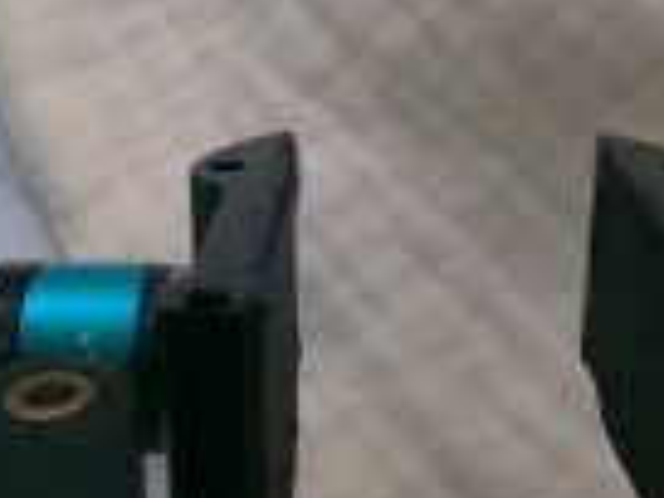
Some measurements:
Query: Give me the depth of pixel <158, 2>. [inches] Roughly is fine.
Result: 7 in
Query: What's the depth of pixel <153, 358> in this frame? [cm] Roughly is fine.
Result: 8 cm
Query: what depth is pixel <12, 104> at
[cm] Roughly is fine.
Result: 16 cm
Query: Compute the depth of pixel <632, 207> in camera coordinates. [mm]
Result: 91 mm
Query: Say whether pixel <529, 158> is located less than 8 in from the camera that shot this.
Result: yep
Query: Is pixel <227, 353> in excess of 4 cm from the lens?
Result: yep
